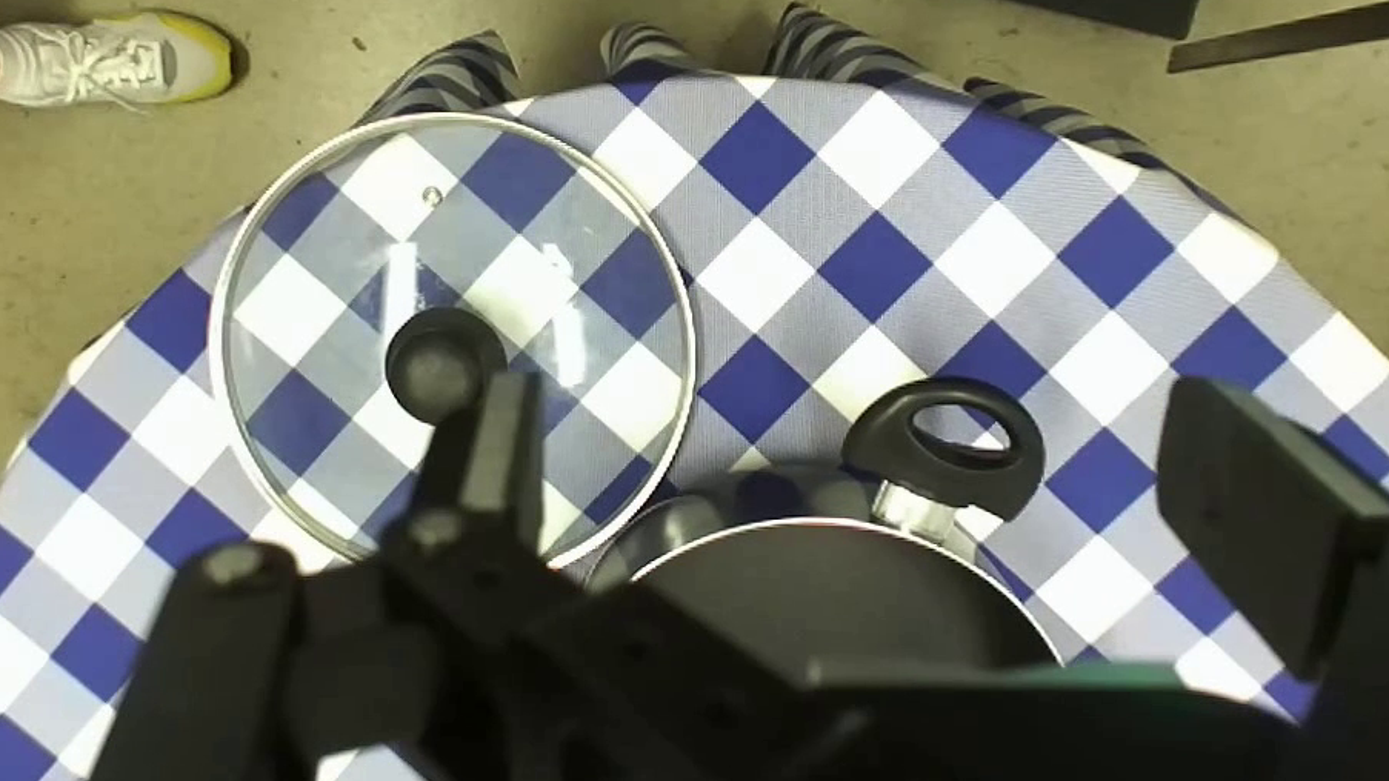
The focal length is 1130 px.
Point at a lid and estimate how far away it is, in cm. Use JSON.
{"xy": [445, 257], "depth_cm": 58.2}
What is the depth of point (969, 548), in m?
0.512
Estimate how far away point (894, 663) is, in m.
0.520
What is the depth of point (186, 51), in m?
1.247
